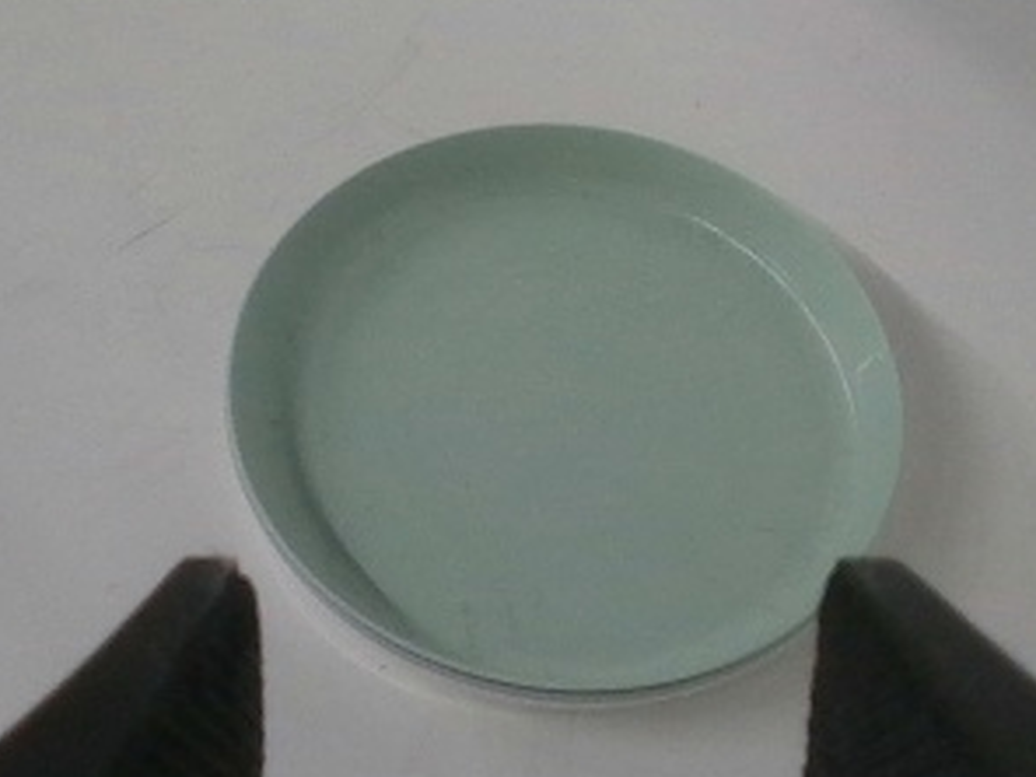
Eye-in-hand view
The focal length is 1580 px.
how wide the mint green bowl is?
roughly 18.8 cm
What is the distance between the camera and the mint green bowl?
About 46.4 cm.
